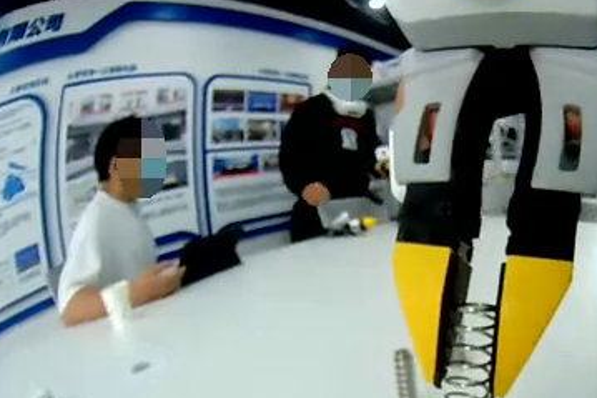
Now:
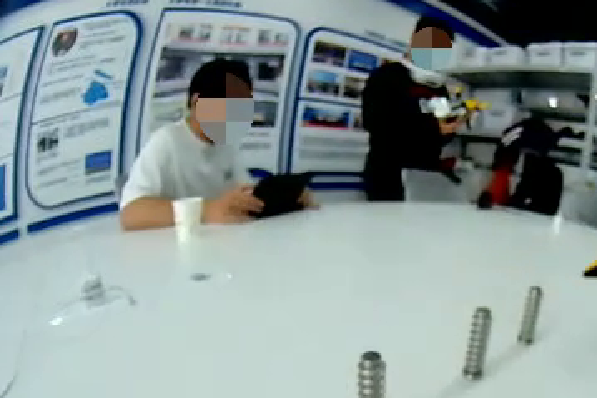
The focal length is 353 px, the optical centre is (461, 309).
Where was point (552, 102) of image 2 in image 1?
hidden
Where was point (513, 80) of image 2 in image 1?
hidden
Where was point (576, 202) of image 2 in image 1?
[494, 194]
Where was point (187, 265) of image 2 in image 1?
[126, 356]
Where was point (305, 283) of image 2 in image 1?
[237, 352]
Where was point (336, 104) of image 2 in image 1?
[243, 149]
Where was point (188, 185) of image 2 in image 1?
[120, 264]
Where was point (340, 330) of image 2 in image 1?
[276, 396]
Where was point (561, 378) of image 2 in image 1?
hidden
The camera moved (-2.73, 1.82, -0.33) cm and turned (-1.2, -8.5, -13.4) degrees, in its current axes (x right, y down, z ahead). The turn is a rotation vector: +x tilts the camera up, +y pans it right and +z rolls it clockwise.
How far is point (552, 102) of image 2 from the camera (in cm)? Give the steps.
Match in image 1: hidden, so can't triangulate
Estimated depth ≈ 296.7 cm
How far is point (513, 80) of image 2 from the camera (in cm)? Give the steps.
Match in image 1: hidden, so can't triangulate
Estimated depth ≈ 246.5 cm
